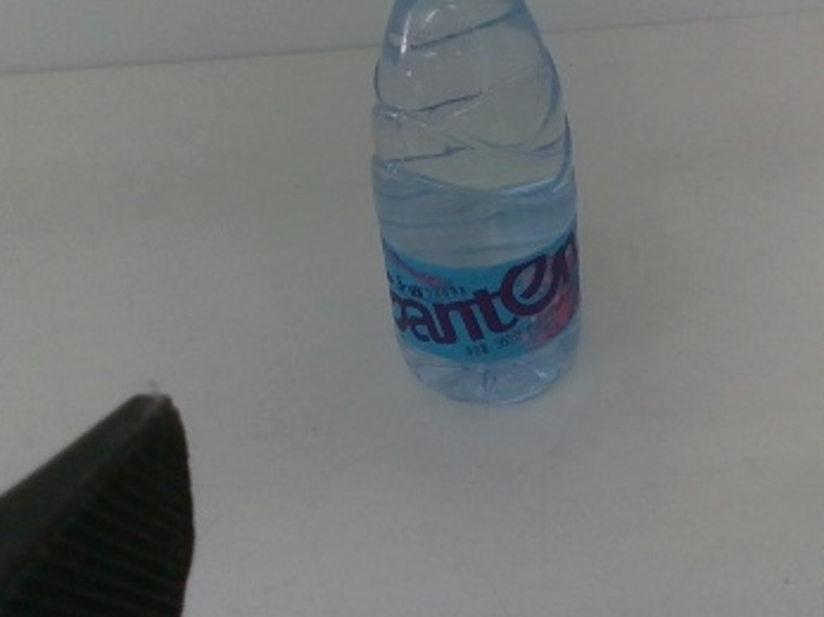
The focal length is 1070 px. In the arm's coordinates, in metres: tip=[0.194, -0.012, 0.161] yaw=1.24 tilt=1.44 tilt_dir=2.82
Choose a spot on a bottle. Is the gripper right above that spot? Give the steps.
Bottle: at (471, 126)
Going straight down, the gripper lands: below the image
Error right in the image ≈ -0.005 m
Error up in the image ≈ 0.197 m
Image right, in the arm's axes = (cos(yaw), sin(yaw)) = (cos(1.24), sin(1.24)) = (0.325, 0.946)
Image up, in the arm's axes = (-sin(yaw), cos(yaw)) = (-0.946, 0.325)
Move = error right × image right + error up × image up = -0.005 × (0.325, 0.946) + 0.197 × (-0.946, 0.325) = (-0.188, 0.059) m
Goal = tip + move = (0.194, -0.012) + (-0.188, 0.059) = (0.006, 0.047) m
Length of the move = √((-0.188)² + 0.059²) = 0.197 m
Lined up (within 0.02 m)? 0.197 ≥ 0.02, so no
